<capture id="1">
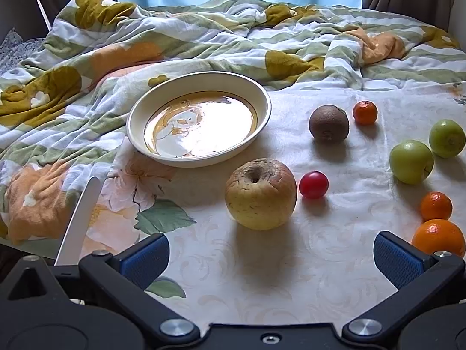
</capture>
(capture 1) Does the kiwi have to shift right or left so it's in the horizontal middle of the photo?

left

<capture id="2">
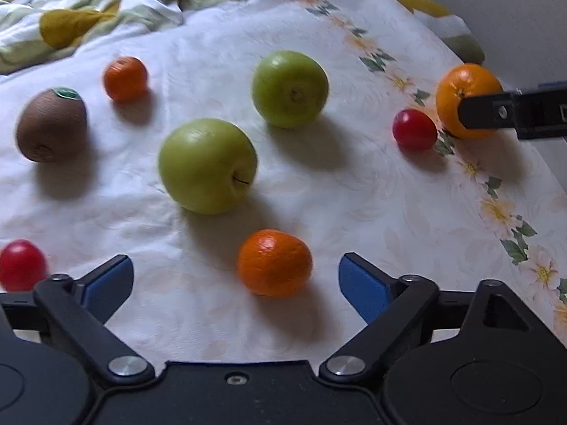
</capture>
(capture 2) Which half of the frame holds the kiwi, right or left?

left

